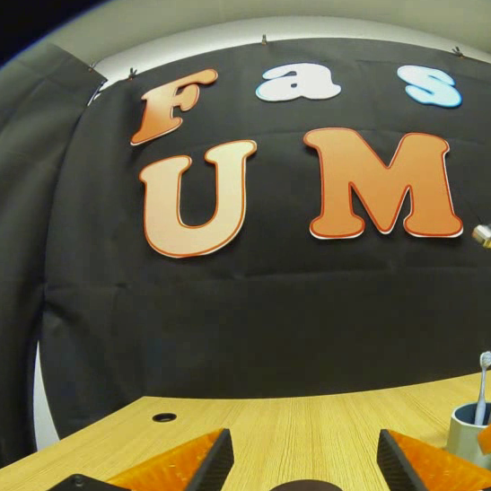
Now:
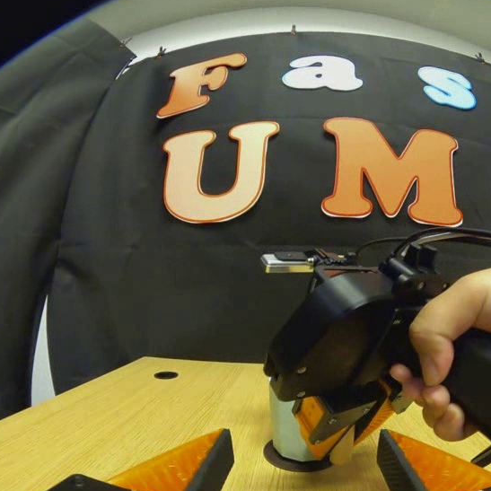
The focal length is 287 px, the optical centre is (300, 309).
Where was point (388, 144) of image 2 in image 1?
[374, 152]
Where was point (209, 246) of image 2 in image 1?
[195, 281]
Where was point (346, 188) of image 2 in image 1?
[335, 205]
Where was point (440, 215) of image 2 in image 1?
[438, 226]
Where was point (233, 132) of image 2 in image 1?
[209, 155]
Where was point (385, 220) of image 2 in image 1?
[380, 237]
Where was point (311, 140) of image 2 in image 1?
[292, 156]
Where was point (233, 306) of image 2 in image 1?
[228, 342]
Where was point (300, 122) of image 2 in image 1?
[279, 137]
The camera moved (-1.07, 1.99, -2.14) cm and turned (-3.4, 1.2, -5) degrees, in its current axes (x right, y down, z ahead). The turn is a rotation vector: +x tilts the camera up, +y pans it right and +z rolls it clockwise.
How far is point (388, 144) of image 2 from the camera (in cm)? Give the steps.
In image 1: (374, 152)
Lens distortion: too large to triangulate
Estimated depth ≈ 29.1 cm
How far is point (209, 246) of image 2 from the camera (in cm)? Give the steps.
In image 1: (195, 281)
Lens distortion: too large to triangulate
Estimated depth ≈ 31.2 cm
